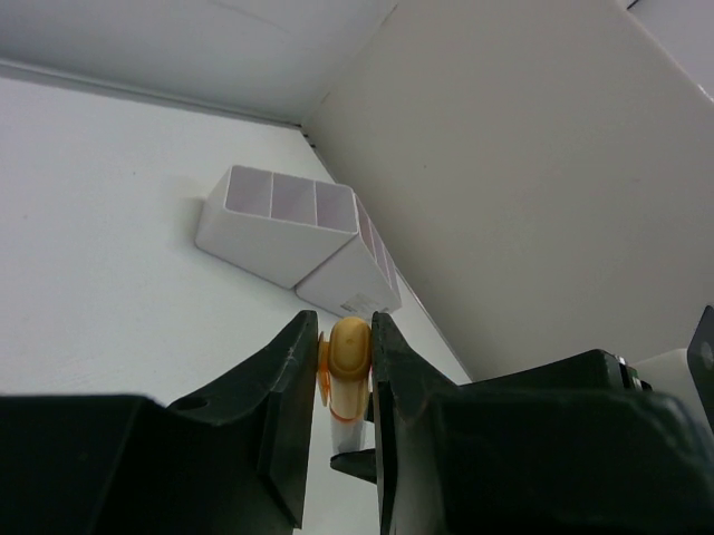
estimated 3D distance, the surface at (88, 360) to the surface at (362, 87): 748 millimetres.
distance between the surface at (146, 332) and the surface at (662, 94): 778 millimetres.
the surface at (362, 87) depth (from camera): 902 millimetres.
